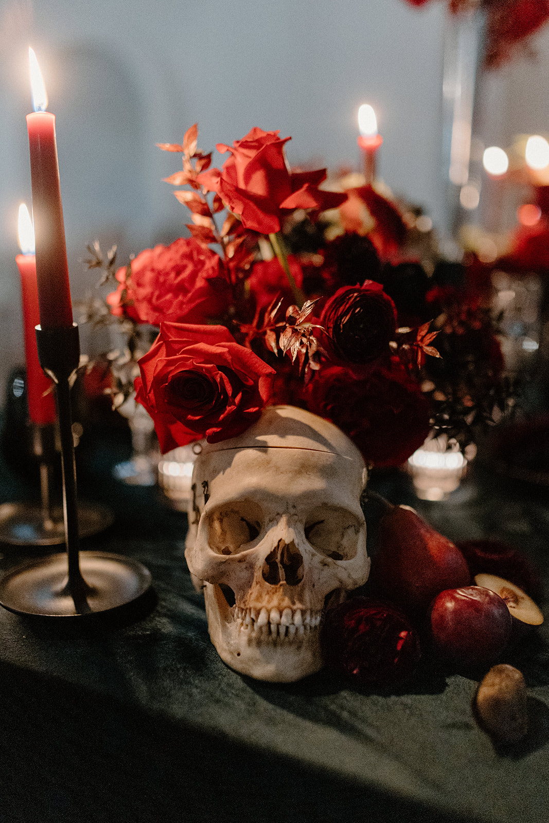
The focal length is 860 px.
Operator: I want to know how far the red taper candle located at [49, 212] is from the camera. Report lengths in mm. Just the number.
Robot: 571
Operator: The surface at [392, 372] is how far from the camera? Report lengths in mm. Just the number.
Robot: 628
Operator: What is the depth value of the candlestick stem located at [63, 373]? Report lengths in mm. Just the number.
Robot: 597
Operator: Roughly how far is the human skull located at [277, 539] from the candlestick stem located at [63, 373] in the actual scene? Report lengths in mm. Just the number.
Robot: 187
